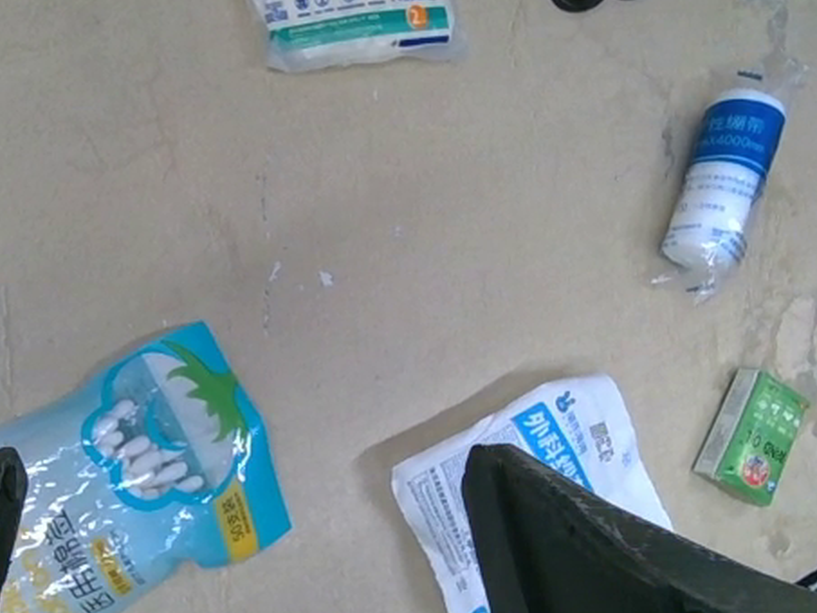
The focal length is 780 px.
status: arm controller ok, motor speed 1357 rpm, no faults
**Question:** how much do we shift the wrist sideways to center the fingers on the blue cotton-swab packet located at (139, 462)
**Answer:** I'd say 0.049 m left.

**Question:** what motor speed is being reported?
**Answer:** 1357 rpm

**Question:** Please estimate how far the blue cotton-swab packet located at (139, 462) lies ahead of the gripper tips along its pointing axis.
**Answer:** Something like 0.071 m.

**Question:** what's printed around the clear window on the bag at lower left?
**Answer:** a blue cloud-like outline with green leaves

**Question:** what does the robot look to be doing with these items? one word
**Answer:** Sorting

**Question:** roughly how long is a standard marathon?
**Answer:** A marathon is about 42.2 km long.

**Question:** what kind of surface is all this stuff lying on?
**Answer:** It's lying on a plain tan surface with some scuffs and worn patches.

